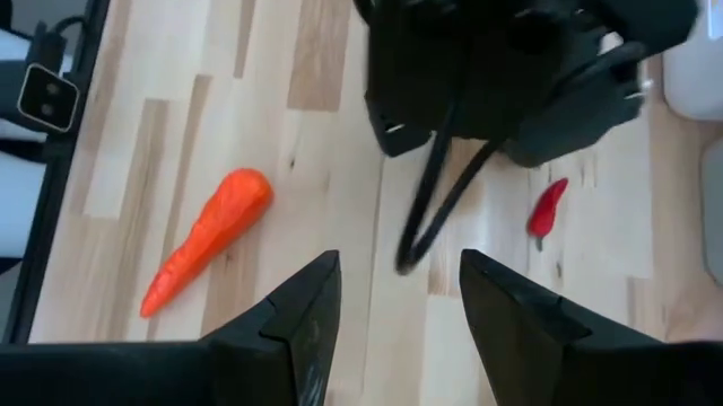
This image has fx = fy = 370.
Prompt: Camera-to-pixel (235,219) range?
Response: 276 millimeters.

Prompt: what is distance of pixel (45,297) to the camera
Response: 302 millimeters.

Prompt: Pixel (506,388) closer than pixel (357,376)?
Response: Yes.

Prompt: Range to pixel (654,115)?
Response: 307 millimeters.

